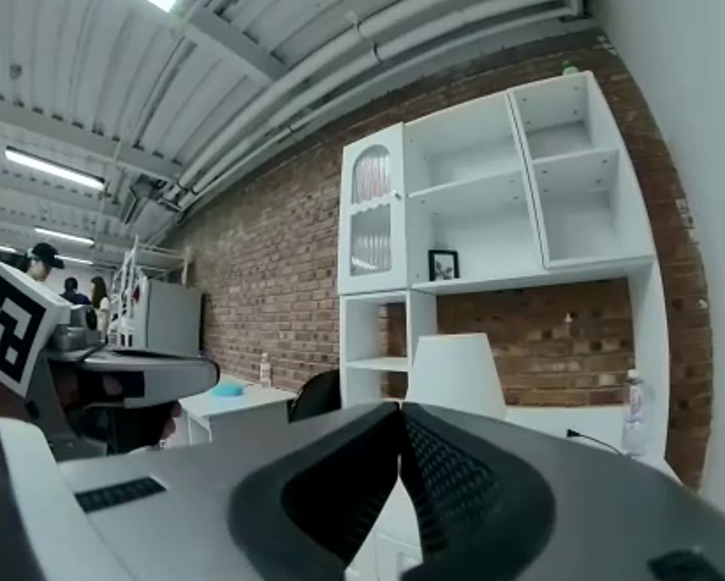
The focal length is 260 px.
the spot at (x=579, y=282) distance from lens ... 0.73 meters
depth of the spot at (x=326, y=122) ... 1.70 meters
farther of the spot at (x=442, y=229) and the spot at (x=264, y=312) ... the spot at (x=264, y=312)
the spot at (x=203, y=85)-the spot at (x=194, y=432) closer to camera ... the spot at (x=194, y=432)
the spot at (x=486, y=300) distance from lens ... 0.94 meters
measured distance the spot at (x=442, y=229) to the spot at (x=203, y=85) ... 2.17 meters
